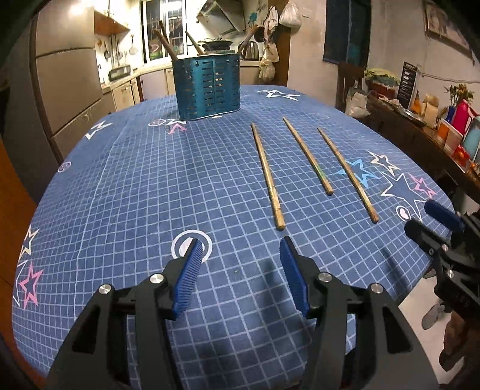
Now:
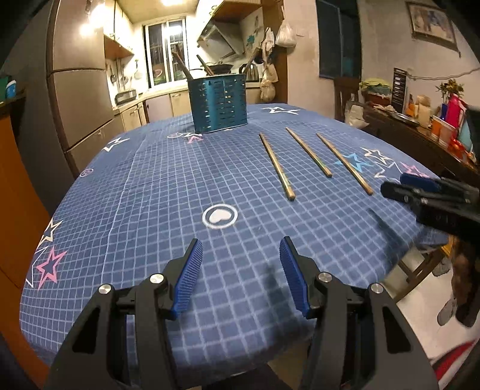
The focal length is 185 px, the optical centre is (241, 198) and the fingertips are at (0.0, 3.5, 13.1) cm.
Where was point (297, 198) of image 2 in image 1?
[287, 227]
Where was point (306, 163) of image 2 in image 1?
[303, 171]
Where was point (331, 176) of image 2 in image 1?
[332, 194]
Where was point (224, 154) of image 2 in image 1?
[206, 153]
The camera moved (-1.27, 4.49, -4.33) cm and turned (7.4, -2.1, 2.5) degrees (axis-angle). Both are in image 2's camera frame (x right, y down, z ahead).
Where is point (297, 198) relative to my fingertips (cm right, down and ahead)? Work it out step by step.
Same point in image 1: (287, 227)
Lens distortion: small
Without the rotation = (287, 227) rotated by (-7.4, 2.1, -2.5) degrees = (298, 250)
Shift in y = 250 - 198 = 52 px
Pixels from centre = 250 - 198 = 52 px
Depth = (focal length × move down - pixels from centre × move ahead) / shift = (185 × 4.49 - 52 × (-4.33)) / 52 = (830.65 - (-225.16)) / 52 = 1055.81 / 52 = 20.3 cm
Right of the camera = (x - centre x) × depth / focal length = (297 - 241) × 20.3 / 185 = 6.1 cm
Down from the camera = (y - centre y) × depth / focal length = (198 - 198) × 20.3 / 185 = 0.0 cm
Offset = (right, down, depth) - fingertips = (6.1, 0.0, 20.3) - (0.0, 3.5, 13.1) = (6.1, -3.5, 7.2) cm
Would closing now pinch that exact spot? no
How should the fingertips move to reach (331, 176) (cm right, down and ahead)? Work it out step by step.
Same point in image 1: (332, 194)
Lens distortion: small
Without the rotation = (332, 194) rotated by (-7.4, 2.1, -2.5) degrees = (341, 214)
Shift in y = 214 - 176 = 38 px
Pixels from centre = 214 - 198 = 16 px
Depth = (focal length × move down - pixels from centre × move ahead) / shift = (185 × 4.49 - 16 × (-4.33)) / 38 = (830.65 - (-69.28)) / 38 = 899.93 / 38 = 23.7 cm
Right of the camera ≈ 12.6 cm
Down from the camera ≈ -3.1 cm
Offset = (right, down, depth) - fingertips = (12.6, -3.1, 23.7) - (0.0, 3.5, 13.1) = (12.6, -6.6, 10.6) cm
Would closing now pinch that exact spot? no
